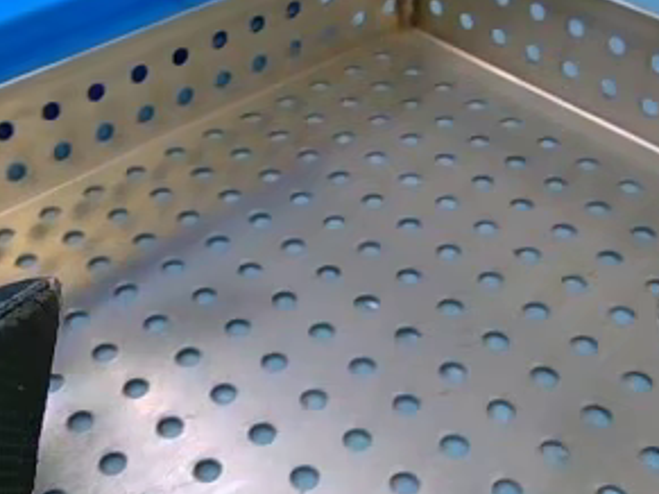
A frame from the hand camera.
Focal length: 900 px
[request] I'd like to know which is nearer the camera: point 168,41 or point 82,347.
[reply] point 82,347
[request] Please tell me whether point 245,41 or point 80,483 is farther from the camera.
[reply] point 245,41
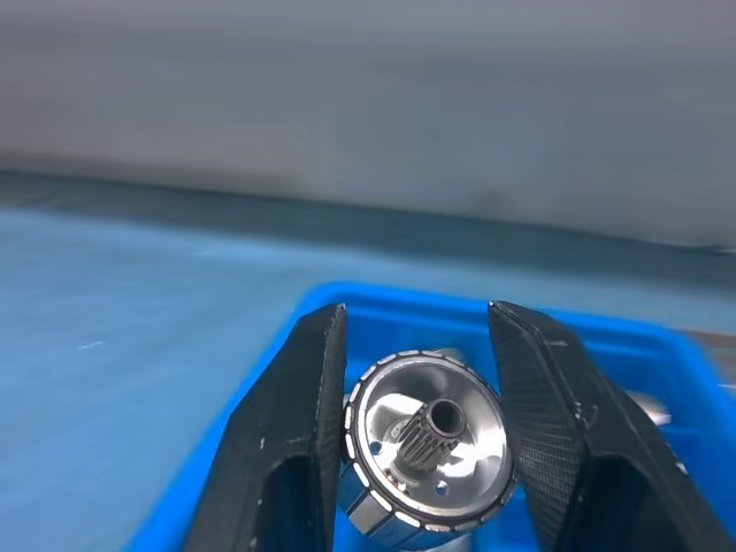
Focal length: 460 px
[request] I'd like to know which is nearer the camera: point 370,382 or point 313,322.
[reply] point 313,322
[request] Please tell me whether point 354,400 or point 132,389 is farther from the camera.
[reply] point 132,389
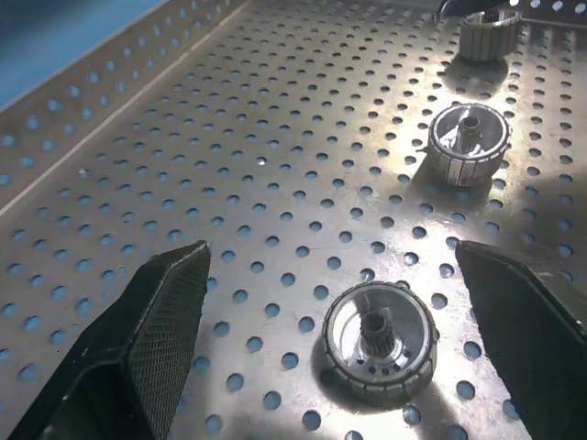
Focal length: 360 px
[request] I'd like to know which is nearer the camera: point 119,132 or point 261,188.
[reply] point 261,188
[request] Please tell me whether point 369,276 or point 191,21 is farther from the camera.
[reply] point 191,21
